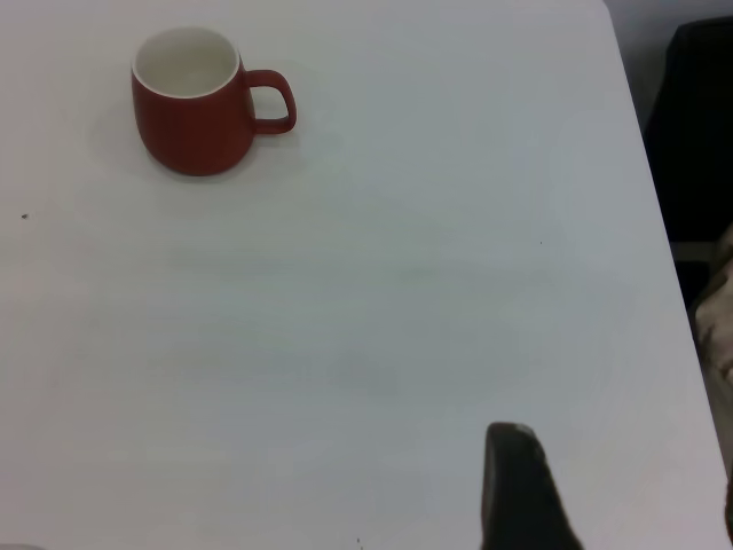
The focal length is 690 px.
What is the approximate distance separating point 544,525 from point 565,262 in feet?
1.58

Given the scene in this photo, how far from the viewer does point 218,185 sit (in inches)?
22.54

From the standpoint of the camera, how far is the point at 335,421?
47.9 cm

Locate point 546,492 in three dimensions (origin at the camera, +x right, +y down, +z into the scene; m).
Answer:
(0.027, 0.031, 0.103)

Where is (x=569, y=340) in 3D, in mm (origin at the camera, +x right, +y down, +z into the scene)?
(155, 44, 517)

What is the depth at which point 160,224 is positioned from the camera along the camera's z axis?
1.810ft

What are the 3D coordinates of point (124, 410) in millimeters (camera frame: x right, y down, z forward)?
(-160, 88, 477)

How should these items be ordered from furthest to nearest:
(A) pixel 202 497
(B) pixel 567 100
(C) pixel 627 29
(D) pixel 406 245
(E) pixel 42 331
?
(C) pixel 627 29 → (B) pixel 567 100 → (D) pixel 406 245 → (E) pixel 42 331 → (A) pixel 202 497

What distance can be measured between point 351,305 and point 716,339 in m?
0.35

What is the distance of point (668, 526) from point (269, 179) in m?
0.39

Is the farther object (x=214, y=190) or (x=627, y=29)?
(x=627, y=29)

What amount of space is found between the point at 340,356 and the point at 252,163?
0.19 metres

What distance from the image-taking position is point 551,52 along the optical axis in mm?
664

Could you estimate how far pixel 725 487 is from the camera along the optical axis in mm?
469

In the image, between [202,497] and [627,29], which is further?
[627,29]

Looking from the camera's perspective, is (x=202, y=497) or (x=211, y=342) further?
(x=211, y=342)

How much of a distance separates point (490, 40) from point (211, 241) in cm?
33.5

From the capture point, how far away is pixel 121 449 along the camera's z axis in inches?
18.26

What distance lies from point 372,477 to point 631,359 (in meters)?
0.21

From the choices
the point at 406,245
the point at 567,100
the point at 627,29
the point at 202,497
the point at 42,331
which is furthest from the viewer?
the point at 627,29

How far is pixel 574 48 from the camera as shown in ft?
2.19

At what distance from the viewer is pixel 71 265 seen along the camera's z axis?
0.53 metres

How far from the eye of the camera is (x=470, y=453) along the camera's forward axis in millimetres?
473
